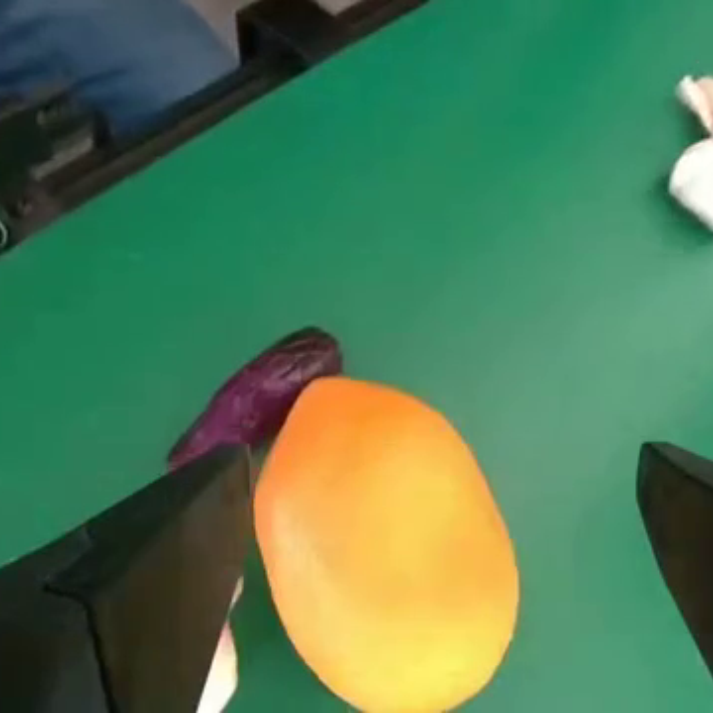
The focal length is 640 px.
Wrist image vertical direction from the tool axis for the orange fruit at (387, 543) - Down.
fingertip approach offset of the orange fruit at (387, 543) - 14 mm.
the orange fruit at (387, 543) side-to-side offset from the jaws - Left 10 mm.
